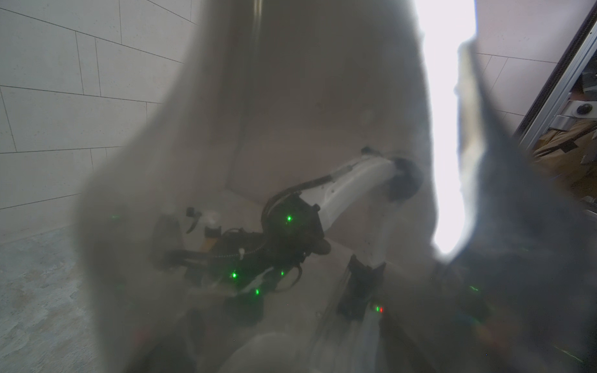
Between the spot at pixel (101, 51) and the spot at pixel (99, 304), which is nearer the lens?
The spot at pixel (99, 304)
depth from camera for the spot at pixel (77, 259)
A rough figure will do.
465 mm
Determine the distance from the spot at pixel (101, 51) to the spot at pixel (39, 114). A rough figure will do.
197 mm
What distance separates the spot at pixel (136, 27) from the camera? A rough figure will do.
580 mm
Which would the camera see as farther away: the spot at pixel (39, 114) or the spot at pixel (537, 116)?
The spot at pixel (537, 116)
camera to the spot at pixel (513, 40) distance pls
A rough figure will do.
614 mm
